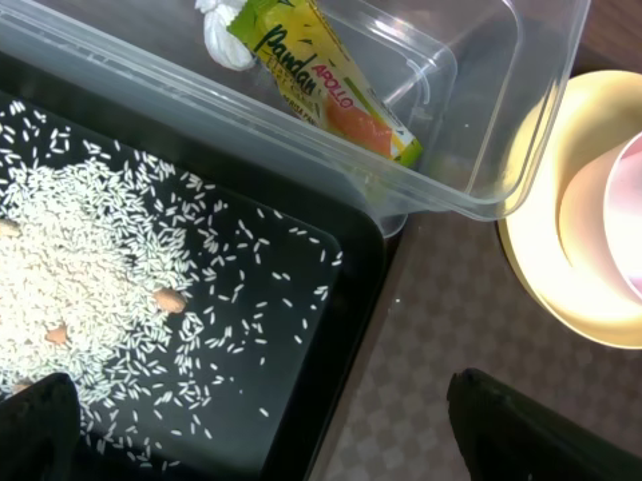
The off-center distance of the white-pink cup at (622, 214) from the gripper centerline is 0.240 meters right.
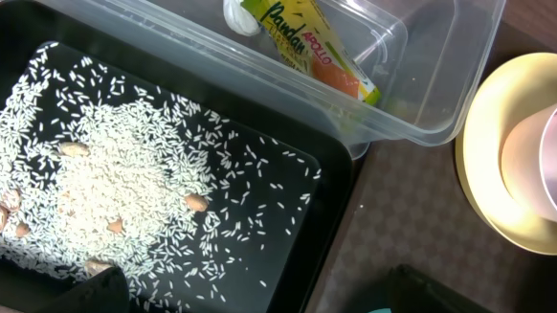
The off-center distance of the yellow plate at (518, 91) from the gripper centerline is 0.252 meters right.
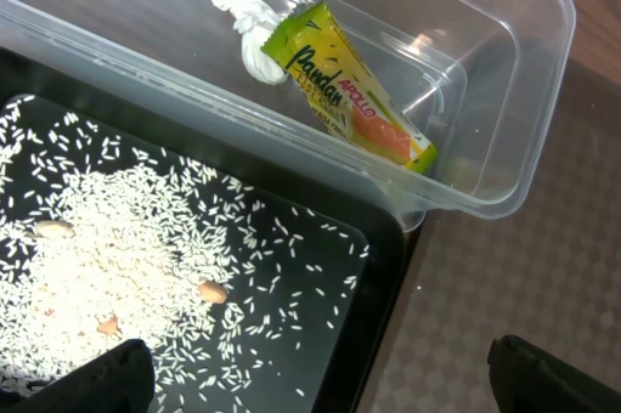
The off-center distance of the snack wrapper at (309, 47) from the gripper centerline is 0.005 meters left.
